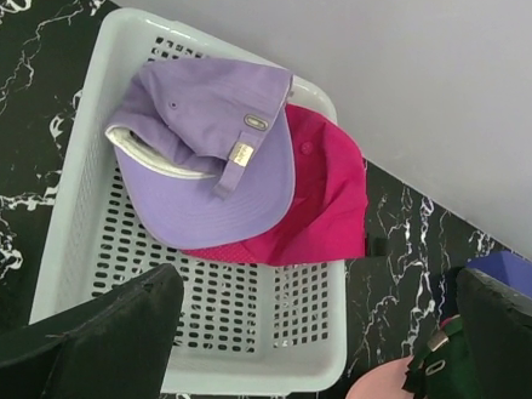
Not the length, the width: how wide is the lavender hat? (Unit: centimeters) approximately 16.7 cm
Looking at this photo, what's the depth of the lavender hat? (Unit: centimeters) approximately 45.7 cm
